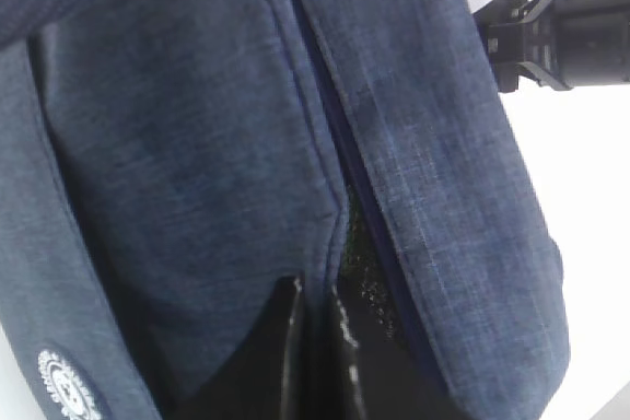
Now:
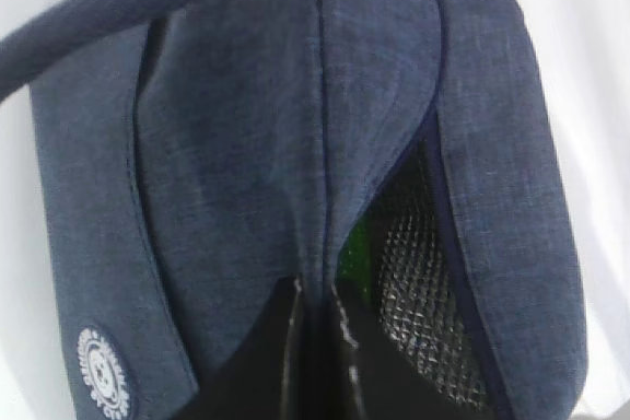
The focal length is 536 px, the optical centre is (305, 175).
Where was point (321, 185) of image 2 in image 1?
moved
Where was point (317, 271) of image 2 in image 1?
moved
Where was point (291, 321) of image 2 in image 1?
on the gripper
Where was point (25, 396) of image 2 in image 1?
out of view
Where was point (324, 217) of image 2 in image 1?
moved
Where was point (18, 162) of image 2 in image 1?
out of view
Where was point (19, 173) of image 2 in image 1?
out of view
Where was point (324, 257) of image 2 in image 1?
moved
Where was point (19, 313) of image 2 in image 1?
out of view
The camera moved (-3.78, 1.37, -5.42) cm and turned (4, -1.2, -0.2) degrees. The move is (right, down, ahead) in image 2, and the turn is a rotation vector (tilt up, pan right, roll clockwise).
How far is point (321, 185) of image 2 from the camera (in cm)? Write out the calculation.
Same point in image 1: it moved, so can't triangulate
Estimated depth ≈ 10.6 cm
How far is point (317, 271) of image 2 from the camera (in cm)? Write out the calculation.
Same point in image 1: it moved, so can't triangulate
Estimated depth ≈ 10.7 cm
